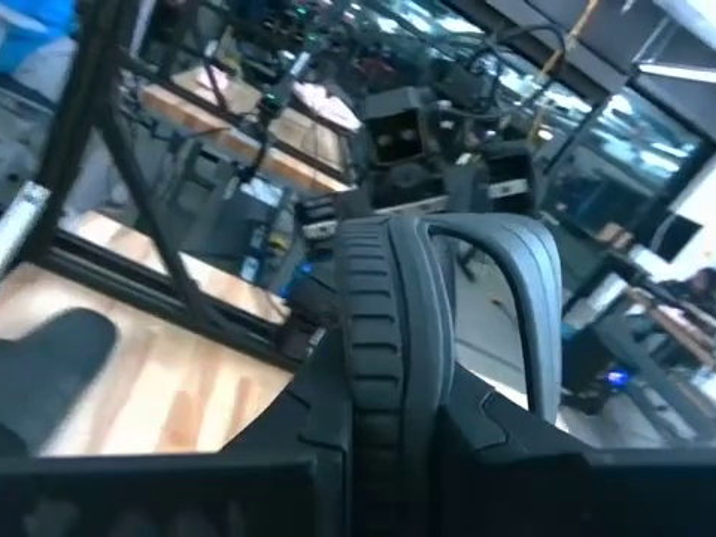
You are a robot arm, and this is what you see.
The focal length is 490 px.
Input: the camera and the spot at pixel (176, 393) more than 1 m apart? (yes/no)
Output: no
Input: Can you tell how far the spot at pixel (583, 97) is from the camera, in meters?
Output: 4.84 m
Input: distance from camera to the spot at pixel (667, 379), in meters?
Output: 3.14 m
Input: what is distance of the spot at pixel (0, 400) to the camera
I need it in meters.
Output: 0.38 m
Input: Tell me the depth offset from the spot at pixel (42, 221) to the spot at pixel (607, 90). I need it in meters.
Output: 4.19 m
